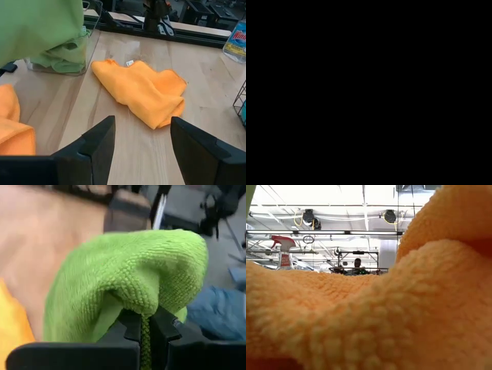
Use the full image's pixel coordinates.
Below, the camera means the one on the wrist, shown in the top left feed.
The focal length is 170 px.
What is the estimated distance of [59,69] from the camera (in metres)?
0.39

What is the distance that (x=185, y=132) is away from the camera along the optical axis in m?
0.08

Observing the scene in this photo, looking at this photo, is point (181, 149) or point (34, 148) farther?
point (34, 148)

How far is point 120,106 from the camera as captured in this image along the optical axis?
359mm

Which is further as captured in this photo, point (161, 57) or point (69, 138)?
point (161, 57)

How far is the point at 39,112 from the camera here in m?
0.33

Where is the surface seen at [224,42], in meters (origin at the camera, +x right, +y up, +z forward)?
(0.374, 0.183, 0.597)

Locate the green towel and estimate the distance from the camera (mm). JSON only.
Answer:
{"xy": [30, 25], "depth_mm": 272}

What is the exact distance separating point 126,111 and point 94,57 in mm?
208

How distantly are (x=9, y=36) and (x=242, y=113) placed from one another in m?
0.47

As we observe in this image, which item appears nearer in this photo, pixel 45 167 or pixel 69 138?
pixel 45 167

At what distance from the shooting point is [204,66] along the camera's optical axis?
1.667ft

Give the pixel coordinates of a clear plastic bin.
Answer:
(85, 47)

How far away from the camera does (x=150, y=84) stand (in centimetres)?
35.7

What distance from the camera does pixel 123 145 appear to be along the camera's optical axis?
29.7 cm

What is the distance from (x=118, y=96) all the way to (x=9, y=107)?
7.78 inches

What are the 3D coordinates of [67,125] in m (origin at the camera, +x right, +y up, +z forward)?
(-0.105, -0.061, 0.315)

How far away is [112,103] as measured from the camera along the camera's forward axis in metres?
0.36

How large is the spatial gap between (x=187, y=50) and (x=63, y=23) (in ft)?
1.39
